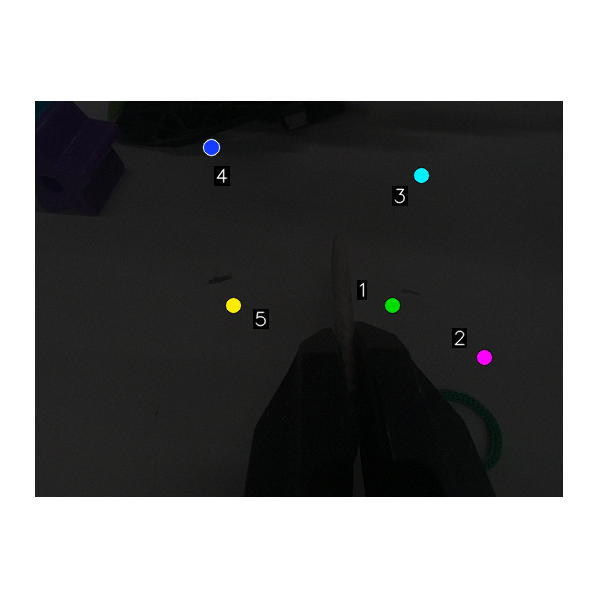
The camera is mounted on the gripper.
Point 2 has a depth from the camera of 10.5cm.
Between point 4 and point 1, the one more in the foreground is point 1.
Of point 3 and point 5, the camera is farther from point 3.
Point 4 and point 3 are 8.6cm apart.
